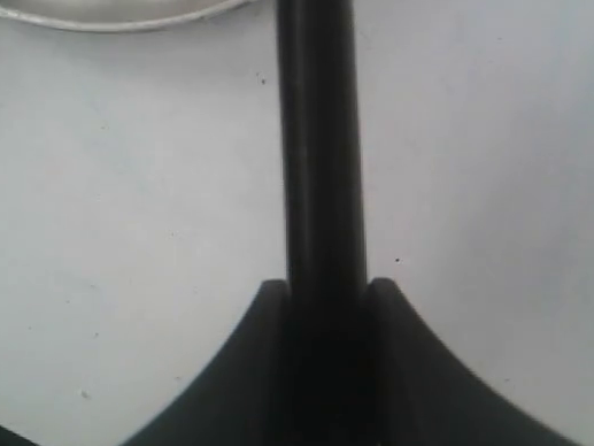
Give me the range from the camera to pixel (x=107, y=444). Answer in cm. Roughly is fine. 27
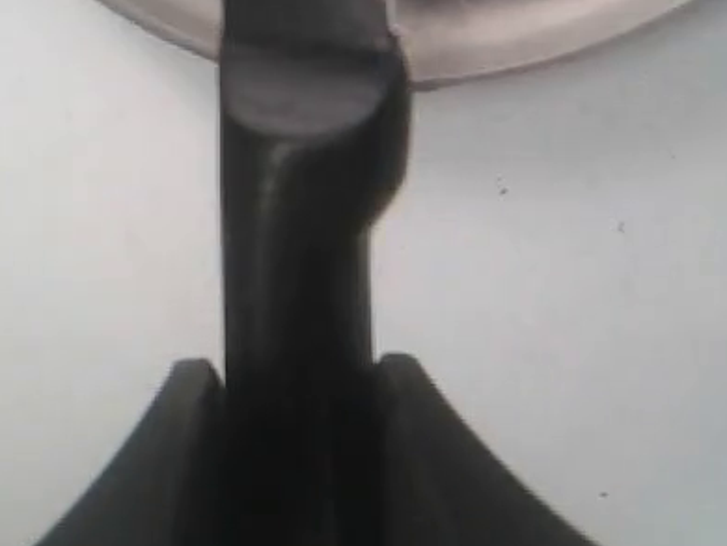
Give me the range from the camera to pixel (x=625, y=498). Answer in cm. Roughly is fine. 26
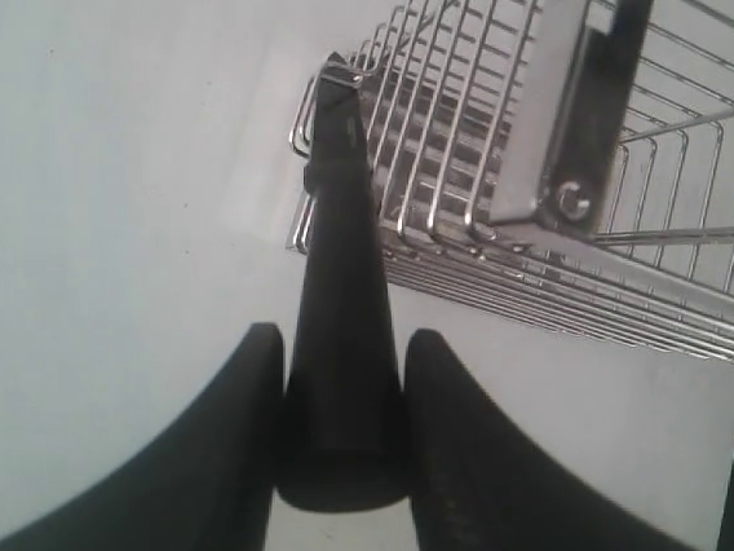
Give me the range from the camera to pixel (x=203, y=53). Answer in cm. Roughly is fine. 29
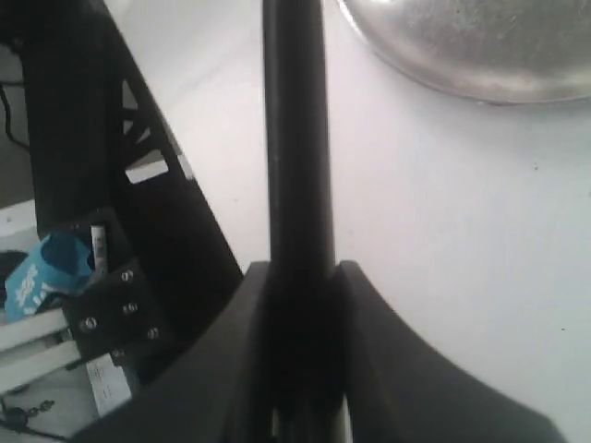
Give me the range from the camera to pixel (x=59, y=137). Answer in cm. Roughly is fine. 45
